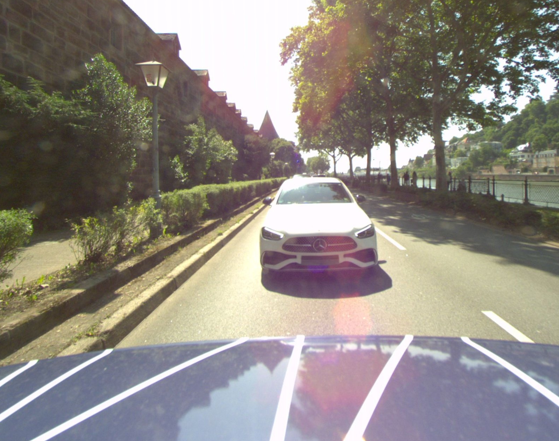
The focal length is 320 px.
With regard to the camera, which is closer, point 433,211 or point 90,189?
point 90,189

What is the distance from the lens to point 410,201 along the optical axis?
56.8ft

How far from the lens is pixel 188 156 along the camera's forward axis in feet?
61.2

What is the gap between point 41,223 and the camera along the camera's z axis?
8.68m

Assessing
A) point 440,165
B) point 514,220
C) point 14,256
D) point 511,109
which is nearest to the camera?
point 14,256

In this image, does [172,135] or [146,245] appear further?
[172,135]

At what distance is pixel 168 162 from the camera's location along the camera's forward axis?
18.5 meters

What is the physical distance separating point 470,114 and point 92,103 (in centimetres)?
2709

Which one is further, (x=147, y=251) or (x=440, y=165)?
(x=440, y=165)

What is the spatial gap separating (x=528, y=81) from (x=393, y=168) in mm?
12097

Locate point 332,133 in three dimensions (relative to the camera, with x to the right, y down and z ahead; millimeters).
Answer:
(9281, -15096, 53301)

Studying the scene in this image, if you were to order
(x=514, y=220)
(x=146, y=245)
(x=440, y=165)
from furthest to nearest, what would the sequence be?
(x=440, y=165) > (x=514, y=220) > (x=146, y=245)

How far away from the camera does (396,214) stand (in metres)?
12.9

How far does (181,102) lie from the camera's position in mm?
20503

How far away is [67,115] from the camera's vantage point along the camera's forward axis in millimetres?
8019

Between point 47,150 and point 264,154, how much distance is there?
109 feet

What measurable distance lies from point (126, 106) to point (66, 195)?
139 inches

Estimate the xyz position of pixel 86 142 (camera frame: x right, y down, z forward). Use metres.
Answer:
(-5.16, -2.14, 8.79)

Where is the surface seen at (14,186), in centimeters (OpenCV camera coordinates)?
(-585, -80, 752)

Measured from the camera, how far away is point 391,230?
9.22m

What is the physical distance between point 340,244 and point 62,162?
26.1 ft

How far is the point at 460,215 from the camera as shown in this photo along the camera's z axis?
11.6m

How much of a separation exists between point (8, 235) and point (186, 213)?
4106 mm
